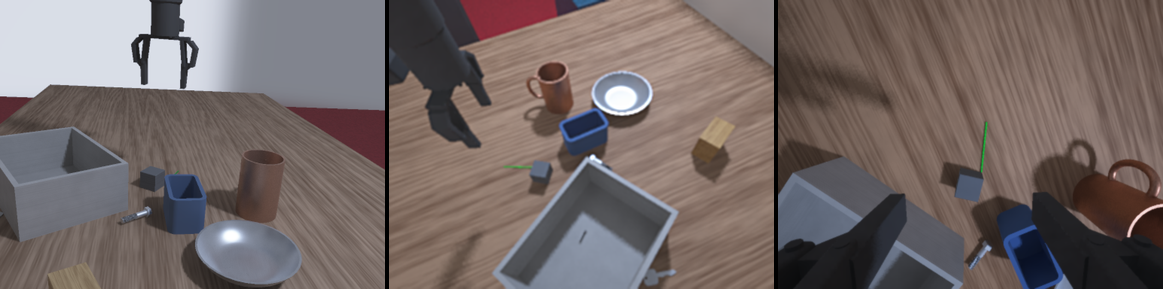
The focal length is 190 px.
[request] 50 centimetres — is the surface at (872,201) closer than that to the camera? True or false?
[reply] true
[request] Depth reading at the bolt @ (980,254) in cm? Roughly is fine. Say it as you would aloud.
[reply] thirty-one centimetres
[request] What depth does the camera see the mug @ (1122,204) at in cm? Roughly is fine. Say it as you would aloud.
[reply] twenty-three centimetres
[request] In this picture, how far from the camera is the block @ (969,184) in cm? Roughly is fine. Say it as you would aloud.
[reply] twenty-seven centimetres
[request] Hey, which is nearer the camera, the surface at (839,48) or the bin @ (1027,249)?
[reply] the surface at (839,48)
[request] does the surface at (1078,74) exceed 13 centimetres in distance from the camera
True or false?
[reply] true
